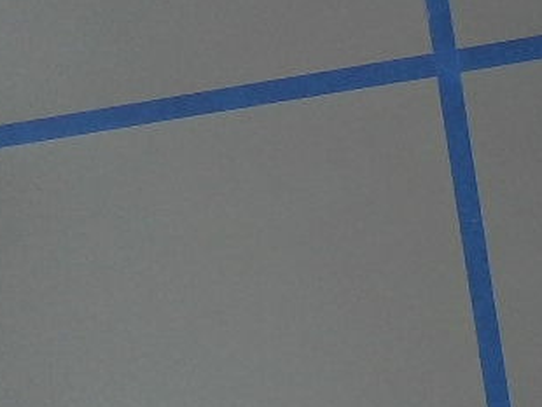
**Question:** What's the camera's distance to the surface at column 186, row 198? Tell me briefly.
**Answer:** In this image, the depth of the surface at column 186, row 198 is roughly 14.3 in.

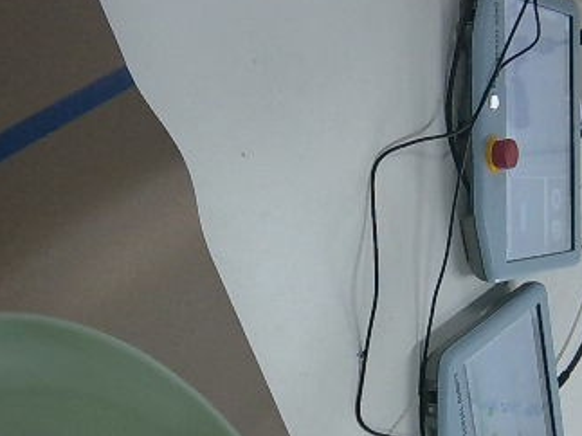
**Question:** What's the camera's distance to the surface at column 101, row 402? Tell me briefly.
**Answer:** In this image, the depth of the surface at column 101, row 402 is roughly 7.5 in.

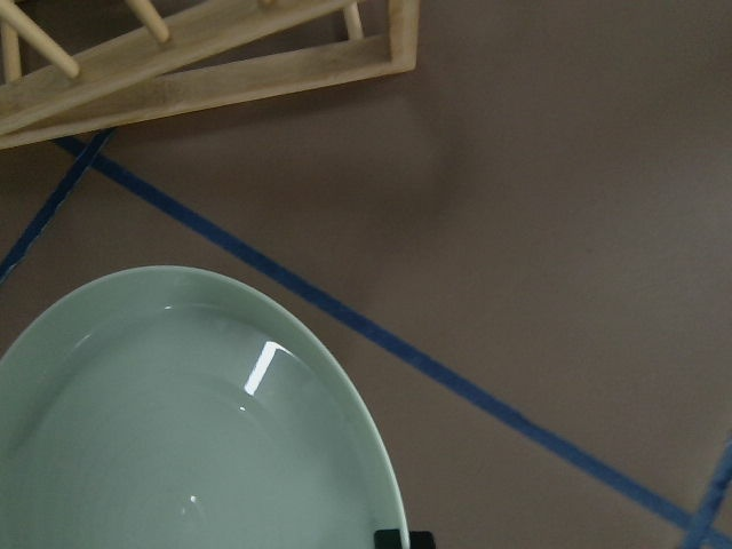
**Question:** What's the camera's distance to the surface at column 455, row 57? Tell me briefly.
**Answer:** In this image, the depth of the surface at column 455, row 57 is roughly 12.6 in.

